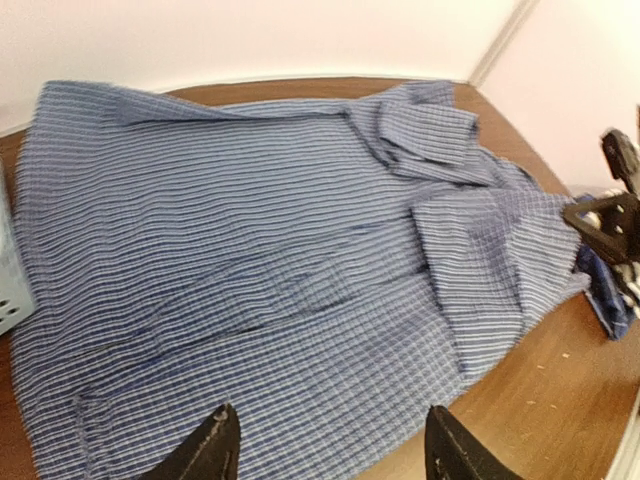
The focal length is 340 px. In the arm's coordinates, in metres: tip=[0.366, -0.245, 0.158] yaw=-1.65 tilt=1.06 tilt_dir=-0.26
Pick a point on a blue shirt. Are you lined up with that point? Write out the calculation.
Blue shirt: at (251, 230)
Going straight down, the gripper lands at: (271, 438)
Error right in the image ≈ -0.030 m
Error up in the image ≈ 0.167 m
Image right, in the arm's axes = (cos(yaw), sin(yaw)) = (cos(-1.65), sin(-1.65)) = (-0.079, -0.997)
Image up, in the arm's axes = (-sin(yaw), cos(yaw)) = (0.997, -0.079)
Move = error right × image right + error up × image up = -0.030 × (-0.079, -0.997) + 0.167 × (0.997, -0.079) = (0.169, 0.017) m
Goal = tip + move = (0.366, -0.245) + (0.169, 0.017) = (0.535, -0.228) m
Length of the move = √(0.169² + 0.017²) = 0.170 m
Lined up (within 0.02 m)? 0.170 ≥ 0.02, so no
